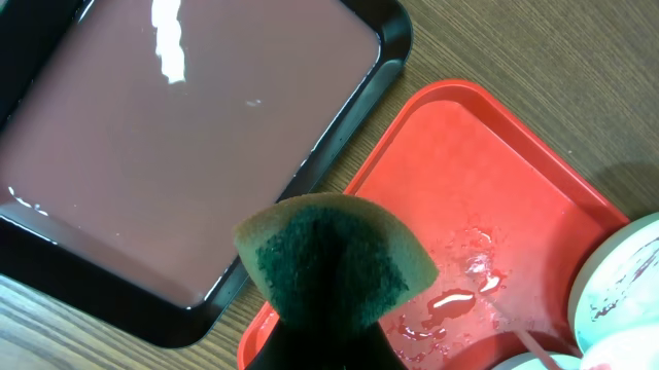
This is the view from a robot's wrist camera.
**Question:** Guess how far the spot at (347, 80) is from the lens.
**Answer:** approx. 9.6in

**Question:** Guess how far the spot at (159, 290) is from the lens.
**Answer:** approx. 9.8in

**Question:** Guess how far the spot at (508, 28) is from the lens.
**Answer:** approx. 10.2in

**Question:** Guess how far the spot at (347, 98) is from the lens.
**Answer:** approx. 9.7in

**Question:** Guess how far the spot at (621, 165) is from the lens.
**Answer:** approx. 12.0in

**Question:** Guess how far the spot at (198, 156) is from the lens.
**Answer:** approx. 9.3in

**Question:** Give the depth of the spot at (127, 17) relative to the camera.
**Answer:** approx. 8.3in

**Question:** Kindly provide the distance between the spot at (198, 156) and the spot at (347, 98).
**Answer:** approx. 4.5in

